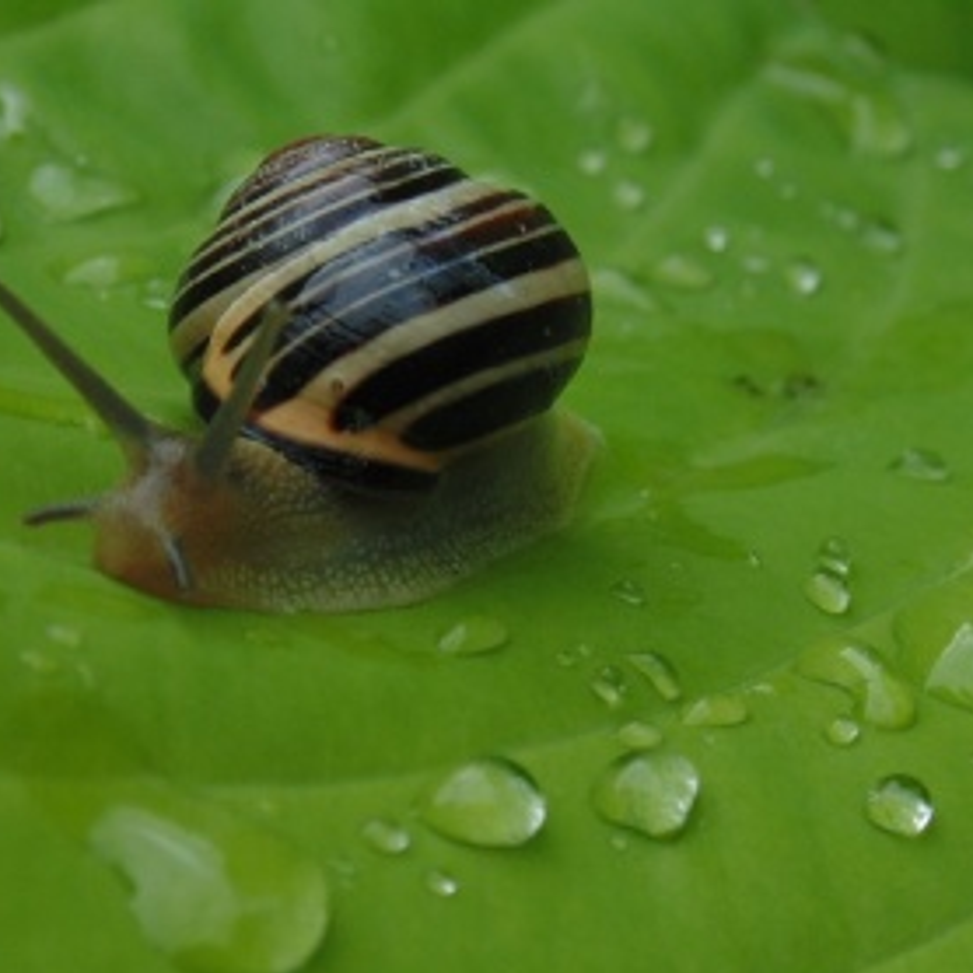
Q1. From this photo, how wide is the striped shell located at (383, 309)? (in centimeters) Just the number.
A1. 1.9

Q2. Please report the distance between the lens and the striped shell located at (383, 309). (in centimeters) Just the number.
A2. 13.6

